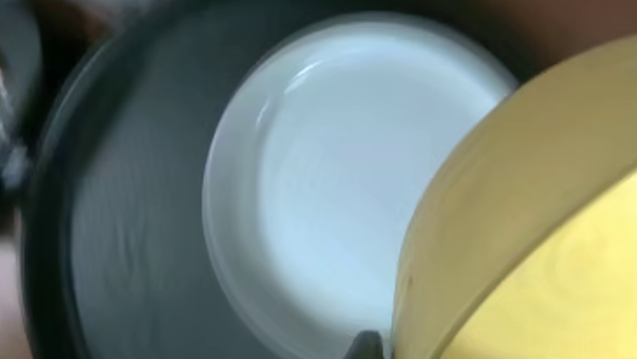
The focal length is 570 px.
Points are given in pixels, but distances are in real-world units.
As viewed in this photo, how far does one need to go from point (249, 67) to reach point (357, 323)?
159 mm

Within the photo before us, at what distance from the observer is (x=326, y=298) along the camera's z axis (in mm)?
329

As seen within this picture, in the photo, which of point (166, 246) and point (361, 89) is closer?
point (361, 89)

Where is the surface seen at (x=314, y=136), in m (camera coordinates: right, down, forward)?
(-0.001, -0.024, 0.321)

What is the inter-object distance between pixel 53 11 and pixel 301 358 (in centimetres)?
26.9

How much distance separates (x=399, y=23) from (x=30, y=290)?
291 mm

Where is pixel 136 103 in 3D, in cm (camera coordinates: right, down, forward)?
(-11.1, -4.8, 36.6)

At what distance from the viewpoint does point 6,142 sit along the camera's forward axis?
16.02 inches

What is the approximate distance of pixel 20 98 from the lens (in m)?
0.397

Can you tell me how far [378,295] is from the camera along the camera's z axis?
31.7 cm

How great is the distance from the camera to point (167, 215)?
0.367 m

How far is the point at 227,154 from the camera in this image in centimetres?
32.4

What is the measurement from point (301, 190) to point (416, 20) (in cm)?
11.5

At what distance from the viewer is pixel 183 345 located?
1.226ft

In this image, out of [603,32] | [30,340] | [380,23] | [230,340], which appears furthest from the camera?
[30,340]

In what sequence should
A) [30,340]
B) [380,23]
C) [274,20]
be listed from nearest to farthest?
[380,23], [274,20], [30,340]

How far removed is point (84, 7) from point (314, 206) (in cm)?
19.5

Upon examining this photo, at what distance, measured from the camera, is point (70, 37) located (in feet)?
1.238

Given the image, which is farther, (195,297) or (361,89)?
(195,297)

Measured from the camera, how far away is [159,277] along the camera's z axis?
1.229ft

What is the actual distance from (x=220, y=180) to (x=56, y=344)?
173 mm

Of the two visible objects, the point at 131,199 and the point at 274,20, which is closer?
the point at 274,20

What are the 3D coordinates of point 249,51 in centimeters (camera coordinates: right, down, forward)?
(-3.9, -7.4, 33.2)
